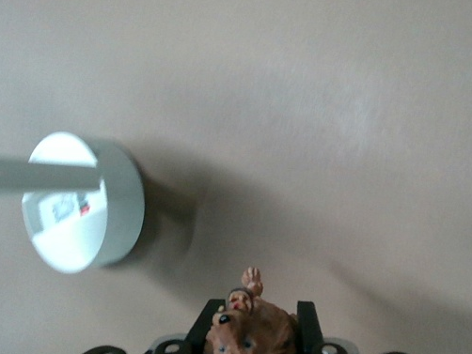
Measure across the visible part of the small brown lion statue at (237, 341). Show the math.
Actual span: about 3.0 cm
Endpoints: (206, 343), (296, 340)
Span in pixels = sqrt((296 - 206)^2 + (343 - 340)^2) = 90 px
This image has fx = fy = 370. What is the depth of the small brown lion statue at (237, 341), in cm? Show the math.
Distance from the camera = focal length * actual span / span in pixels = 370 * 3.0 / 90 = 12.3 cm
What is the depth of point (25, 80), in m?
0.373
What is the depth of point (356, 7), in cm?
21.9
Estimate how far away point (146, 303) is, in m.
0.320
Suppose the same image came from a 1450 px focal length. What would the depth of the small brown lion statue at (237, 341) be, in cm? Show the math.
Distance from the camera = focal length * actual span / span in pixels = 1450 * 3.0 / 90 = 48.3 cm
